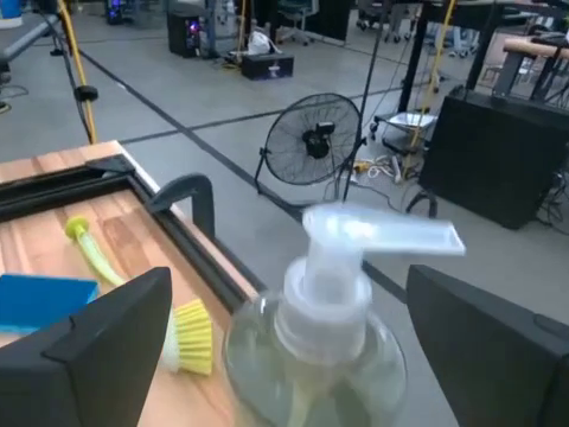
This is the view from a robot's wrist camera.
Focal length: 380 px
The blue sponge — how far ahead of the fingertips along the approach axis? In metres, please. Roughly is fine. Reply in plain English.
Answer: Close to 0.22 meters.
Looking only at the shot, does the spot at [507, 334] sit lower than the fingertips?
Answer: Yes.
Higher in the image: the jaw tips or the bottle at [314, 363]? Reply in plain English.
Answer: In the image, the jaw tips appear higher than the bottle at [314, 363].
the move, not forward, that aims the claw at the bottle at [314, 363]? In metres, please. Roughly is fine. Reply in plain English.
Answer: Shift it 0.01 meters to the right and 0.03 meters down.
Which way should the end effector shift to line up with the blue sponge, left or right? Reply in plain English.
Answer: Left.
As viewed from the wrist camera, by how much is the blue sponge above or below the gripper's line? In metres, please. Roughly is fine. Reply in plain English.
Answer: 0.16 meters down.
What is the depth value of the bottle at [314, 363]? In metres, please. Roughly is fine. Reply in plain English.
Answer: About 0.12 meters.
